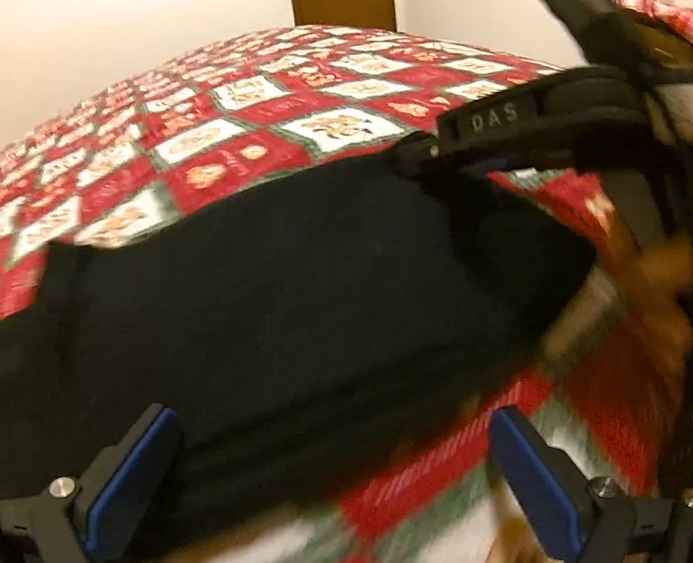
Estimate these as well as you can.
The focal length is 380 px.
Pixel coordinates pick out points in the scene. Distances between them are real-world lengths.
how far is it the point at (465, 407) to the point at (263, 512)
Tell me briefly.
~8.3 cm
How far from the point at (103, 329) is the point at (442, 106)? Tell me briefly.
Straight line: 32.0 cm.
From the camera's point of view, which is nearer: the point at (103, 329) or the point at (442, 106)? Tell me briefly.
I'd say the point at (103, 329).
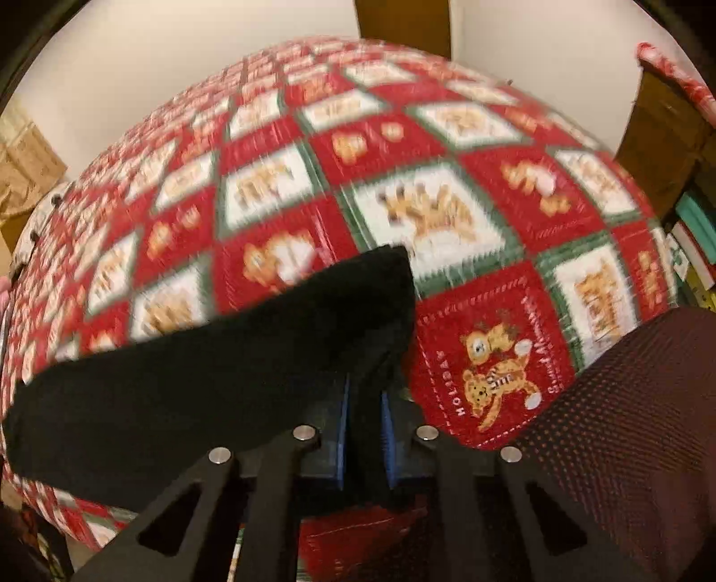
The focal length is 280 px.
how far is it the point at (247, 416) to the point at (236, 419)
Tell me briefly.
~0.7 cm
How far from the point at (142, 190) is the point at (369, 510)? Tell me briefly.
Straight line: 44.2 cm.
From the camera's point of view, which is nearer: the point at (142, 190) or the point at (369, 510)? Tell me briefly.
I'd say the point at (369, 510).
